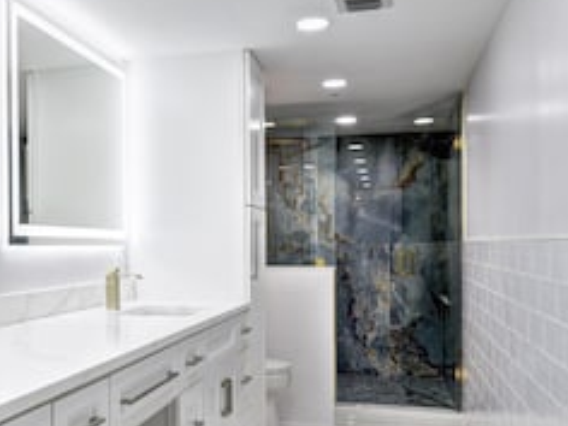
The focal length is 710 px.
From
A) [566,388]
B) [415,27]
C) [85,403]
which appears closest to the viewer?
[85,403]

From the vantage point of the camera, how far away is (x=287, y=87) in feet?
15.0

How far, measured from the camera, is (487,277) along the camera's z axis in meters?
3.70

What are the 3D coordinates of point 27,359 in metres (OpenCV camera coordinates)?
(-0.61, 0.35, 1.60)

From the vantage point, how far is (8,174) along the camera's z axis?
241 centimetres

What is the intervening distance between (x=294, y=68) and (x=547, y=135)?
1.99 meters

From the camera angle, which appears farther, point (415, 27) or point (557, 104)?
point (415, 27)

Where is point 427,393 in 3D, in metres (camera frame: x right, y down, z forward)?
(0.96, 1.28, 5.23)

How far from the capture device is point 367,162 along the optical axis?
5.28 meters

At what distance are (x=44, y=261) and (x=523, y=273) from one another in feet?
5.78

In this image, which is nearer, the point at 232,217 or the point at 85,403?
the point at 85,403

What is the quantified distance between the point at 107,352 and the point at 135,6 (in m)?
1.67

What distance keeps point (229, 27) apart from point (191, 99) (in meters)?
0.53

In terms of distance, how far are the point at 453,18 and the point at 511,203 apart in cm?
86

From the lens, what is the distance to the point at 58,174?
2.85 metres

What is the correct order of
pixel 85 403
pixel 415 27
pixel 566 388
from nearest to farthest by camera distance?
pixel 85 403 → pixel 566 388 → pixel 415 27

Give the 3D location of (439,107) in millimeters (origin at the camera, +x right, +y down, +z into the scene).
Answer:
(1021, -726, 5287)

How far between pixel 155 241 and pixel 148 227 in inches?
3.4

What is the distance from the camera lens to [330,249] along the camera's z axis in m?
5.06

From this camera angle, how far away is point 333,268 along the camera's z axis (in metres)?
4.95

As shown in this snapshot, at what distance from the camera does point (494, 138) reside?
11.5ft

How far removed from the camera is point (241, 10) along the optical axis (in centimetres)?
302
